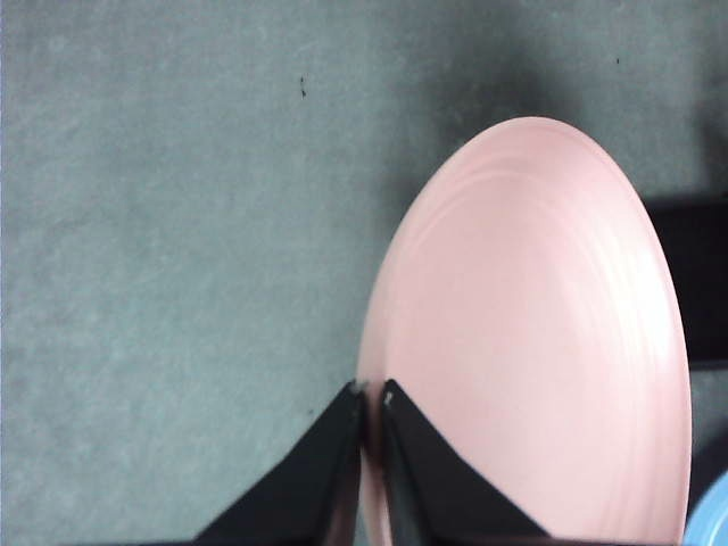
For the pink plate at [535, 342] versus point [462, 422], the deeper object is the pink plate at [535, 342].
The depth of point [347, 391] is 11.5 cm.
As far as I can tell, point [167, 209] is 40.9 cm from the camera.
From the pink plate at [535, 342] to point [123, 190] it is 36.4 cm.
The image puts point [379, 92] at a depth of 39.9 cm.
